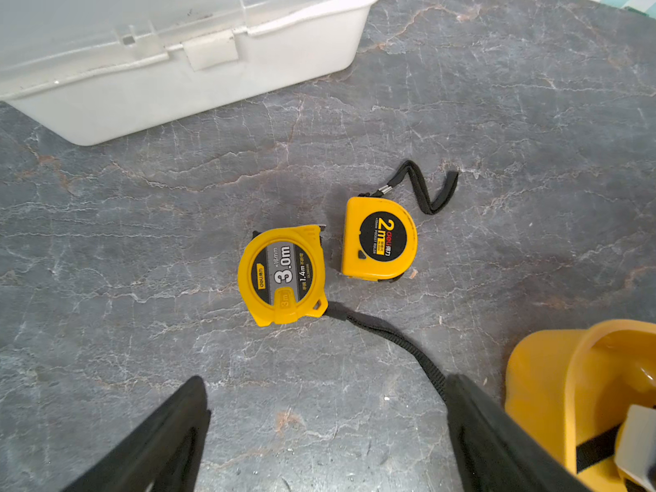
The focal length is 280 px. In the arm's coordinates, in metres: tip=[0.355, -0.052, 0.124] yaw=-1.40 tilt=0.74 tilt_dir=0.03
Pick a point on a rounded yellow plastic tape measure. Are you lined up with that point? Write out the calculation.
Rounded yellow plastic tape measure: at (282, 263)
Where the gripper would land, going straight down: (305, 352)
Error right in the image ≈ -0.018 m
Error up in the image ≈ 0.056 m
Image right, in the arm's axes = (cos(yaw), sin(yaw)) = (cos(-1.40), sin(-1.40)) = (0.170, -0.985)
Image up, in the arm's axes = (-sin(yaw), cos(yaw)) = (0.985, 0.170)
Move = error right × image right + error up × image up = -0.018 × (0.170, -0.985) + 0.056 × (0.985, 0.170) = (0.052, 0.027) m
New position = tip + move = (0.355, -0.052) + (0.052, 0.027) = (0.407, -0.025) m
Distance to move = √(0.052² + 0.027²) = 0.059 m
Lined up (within 0.02 m)? 0.059 ≥ 0.02, so no
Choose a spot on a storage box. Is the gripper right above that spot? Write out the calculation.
Storage box: at (107, 67)
Where the gripper would land, going straight down: (305, 352)
Error right in the image ≈ -0.120 m
Error up in the image ≈ 0.154 m
Image right, in the arm's axes = (cos(yaw), sin(yaw)) = (cos(-1.40), sin(-1.40)) = (0.170, -0.985)
Image up, in the arm's axes = (-sin(yaw), cos(yaw)) = (0.985, 0.170)
Move = error right × image right + error up × image up = -0.120 × (0.170, -0.985) + 0.154 × (0.985, 0.170) = (0.131, 0.144) m
New position = tip + move = (0.355, -0.052) + (0.131, 0.144) = (0.486, 0.092) m
Distance to move = √(0.131² + 0.144²) = 0.195 m
Lined up (within 0.02 m)? 0.195 ≥ 0.02, so no
